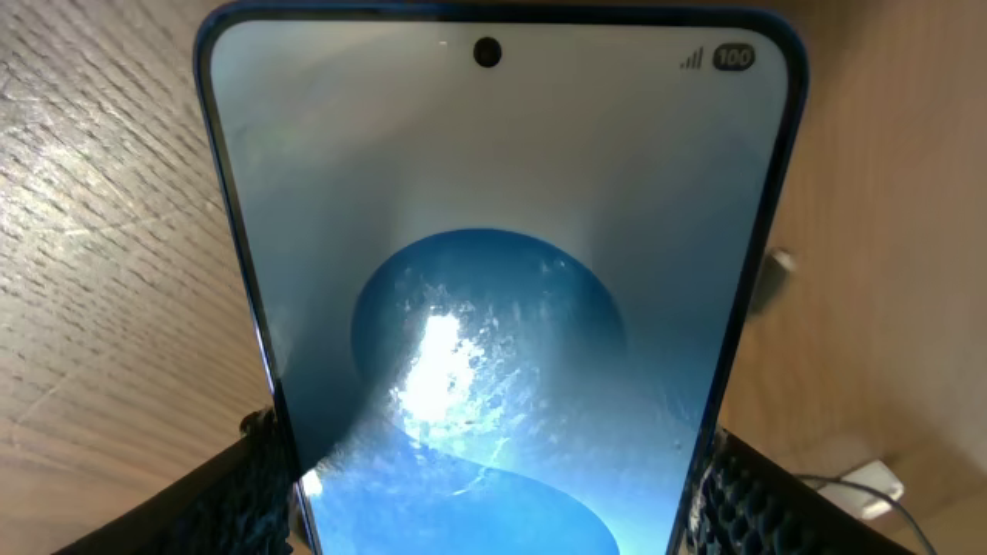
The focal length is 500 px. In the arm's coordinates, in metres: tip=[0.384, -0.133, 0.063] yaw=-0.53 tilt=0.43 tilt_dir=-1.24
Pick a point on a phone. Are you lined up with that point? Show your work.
Phone: at (501, 167)
Spot straight below the gripper: (491, 455)
Error right in the picture ≈ 0.006 m
Error up in the picture ≈ 0.053 m
Picture right, in the arm's axes = (cos(yaw), sin(yaw)) = (cos(-0.53), sin(-0.53)) = (0.863, -0.506)
Picture up, in the arm's axes = (-sin(yaw), cos(yaw)) = (0.506, 0.863)
Move = error right × picture right + error up × picture up = 0.006 × (0.863, -0.506) + 0.053 × (0.506, 0.863) = (0.032, 0.043) m
Goal = tip + move = (0.384, -0.133) + (0.032, 0.043) = (0.416, -0.090) m
Distance to move = √(0.032² + 0.043²) = 0.054 m
Lined up (within 0.02 m)? 0.054 ≥ 0.02, so no
